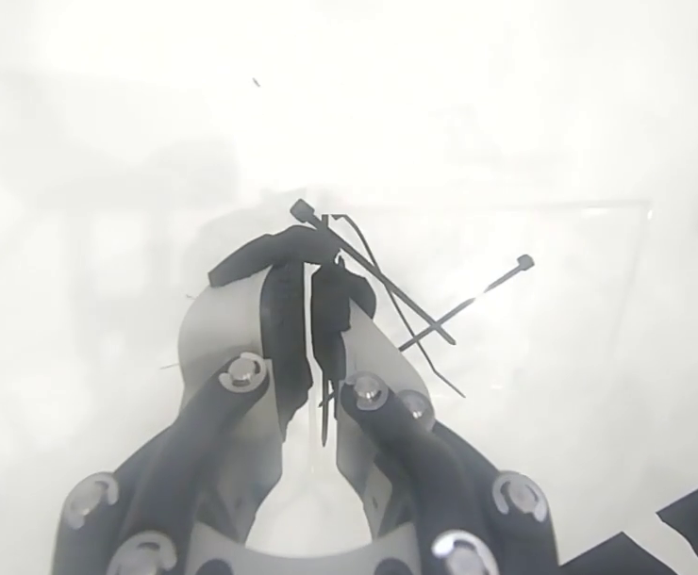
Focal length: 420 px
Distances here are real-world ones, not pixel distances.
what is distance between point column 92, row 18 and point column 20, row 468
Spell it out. Sixteen centimetres
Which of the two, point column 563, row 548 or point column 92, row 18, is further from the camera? Point column 563, row 548
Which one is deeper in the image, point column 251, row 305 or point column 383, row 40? Point column 383, row 40
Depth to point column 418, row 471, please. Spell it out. Eight centimetres
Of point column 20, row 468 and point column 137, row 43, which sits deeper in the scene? Point column 20, row 468
